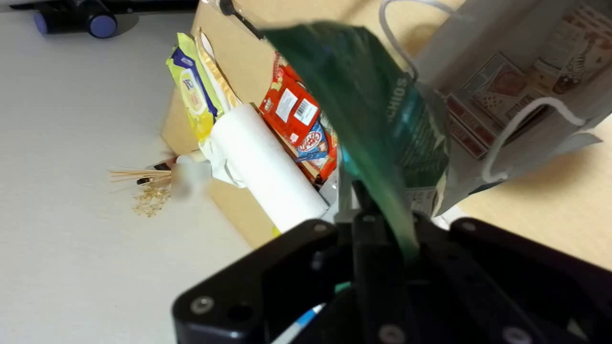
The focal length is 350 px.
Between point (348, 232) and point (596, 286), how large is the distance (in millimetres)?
70

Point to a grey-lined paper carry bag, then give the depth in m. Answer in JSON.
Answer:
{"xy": [497, 43], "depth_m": 0.475}

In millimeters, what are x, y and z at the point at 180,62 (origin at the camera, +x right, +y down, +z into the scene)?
(-291, -252, 805)

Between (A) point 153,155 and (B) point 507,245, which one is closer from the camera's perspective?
(B) point 507,245

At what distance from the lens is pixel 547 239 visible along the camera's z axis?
51.7 cm

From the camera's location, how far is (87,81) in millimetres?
1023

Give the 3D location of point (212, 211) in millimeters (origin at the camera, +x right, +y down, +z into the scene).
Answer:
(-258, 106, 950)

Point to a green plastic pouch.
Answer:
[377,105]

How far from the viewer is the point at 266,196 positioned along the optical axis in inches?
27.84

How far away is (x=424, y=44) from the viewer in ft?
1.750

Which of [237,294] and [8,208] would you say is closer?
[237,294]

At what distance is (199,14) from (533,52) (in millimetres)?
644

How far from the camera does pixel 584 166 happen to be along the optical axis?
0.464m

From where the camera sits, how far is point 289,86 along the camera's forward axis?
658mm

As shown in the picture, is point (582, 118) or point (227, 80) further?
point (227, 80)

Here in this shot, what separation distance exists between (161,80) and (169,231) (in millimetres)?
585

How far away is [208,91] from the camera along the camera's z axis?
0.777 m

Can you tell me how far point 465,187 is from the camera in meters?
0.290

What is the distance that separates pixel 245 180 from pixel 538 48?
0.543 meters
